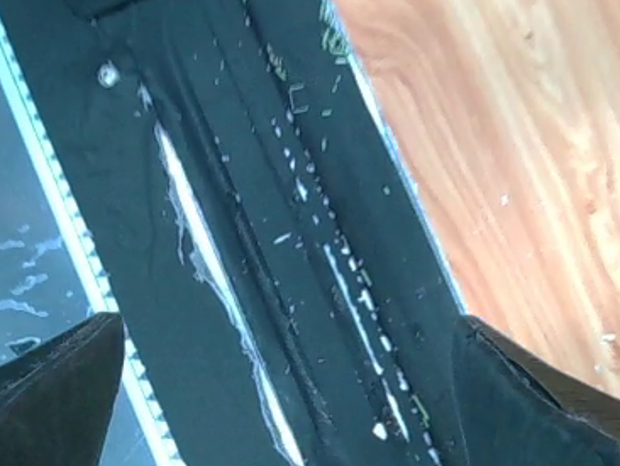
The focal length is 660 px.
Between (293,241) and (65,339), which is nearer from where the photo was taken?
(65,339)

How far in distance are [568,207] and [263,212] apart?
14.7 centimetres

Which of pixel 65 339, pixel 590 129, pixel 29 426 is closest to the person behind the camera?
pixel 29 426

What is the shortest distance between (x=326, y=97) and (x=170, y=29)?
85 mm

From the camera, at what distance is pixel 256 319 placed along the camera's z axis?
1.061 feet

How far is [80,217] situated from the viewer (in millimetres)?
329

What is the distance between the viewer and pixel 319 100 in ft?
1.116

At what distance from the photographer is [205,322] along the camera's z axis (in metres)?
0.323

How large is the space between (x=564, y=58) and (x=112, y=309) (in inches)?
9.93

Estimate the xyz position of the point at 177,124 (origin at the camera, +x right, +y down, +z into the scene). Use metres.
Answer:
(-0.066, -0.054, 0.328)

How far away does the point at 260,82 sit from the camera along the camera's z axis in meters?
0.330

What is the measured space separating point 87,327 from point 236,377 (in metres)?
0.196

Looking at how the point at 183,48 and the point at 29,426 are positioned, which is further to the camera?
the point at 183,48

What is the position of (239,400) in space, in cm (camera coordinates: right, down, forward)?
(-3.4, 8.2, 32.1)

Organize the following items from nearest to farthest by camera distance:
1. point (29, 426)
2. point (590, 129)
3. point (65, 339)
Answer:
point (29, 426) < point (65, 339) < point (590, 129)

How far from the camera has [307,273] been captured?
1.061 ft

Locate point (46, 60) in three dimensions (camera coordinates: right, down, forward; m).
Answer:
(-0.133, -0.087, 0.332)

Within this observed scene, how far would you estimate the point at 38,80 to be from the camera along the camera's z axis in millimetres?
333

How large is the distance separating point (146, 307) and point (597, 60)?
24.9cm

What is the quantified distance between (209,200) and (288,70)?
0.080m

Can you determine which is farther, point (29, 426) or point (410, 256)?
point (410, 256)

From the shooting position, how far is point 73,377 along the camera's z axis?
119 millimetres

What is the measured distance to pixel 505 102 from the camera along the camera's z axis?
1.043 feet
